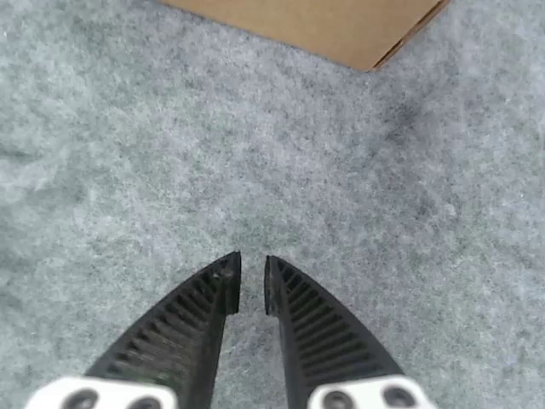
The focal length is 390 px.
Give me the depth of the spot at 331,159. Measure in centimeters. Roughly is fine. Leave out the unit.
21
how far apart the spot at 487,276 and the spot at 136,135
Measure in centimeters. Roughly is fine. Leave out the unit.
21
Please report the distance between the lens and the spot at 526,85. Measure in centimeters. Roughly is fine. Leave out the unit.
24
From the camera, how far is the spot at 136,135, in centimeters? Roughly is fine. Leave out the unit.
20
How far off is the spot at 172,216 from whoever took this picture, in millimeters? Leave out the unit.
197
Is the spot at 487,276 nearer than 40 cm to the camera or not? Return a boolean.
True
